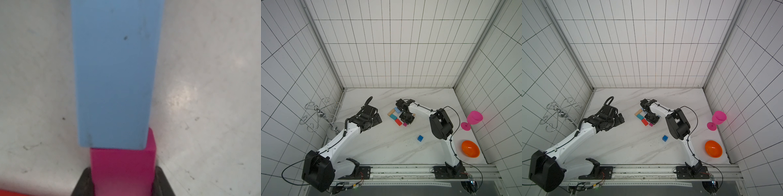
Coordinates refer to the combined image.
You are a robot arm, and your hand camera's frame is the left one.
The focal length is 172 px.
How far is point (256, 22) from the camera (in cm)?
6.9
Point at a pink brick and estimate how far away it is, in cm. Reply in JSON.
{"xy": [123, 180], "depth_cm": 7.9}
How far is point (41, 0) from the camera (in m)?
0.07
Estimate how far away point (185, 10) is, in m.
0.07
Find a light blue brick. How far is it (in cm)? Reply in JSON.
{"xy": [114, 58], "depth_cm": 5.8}
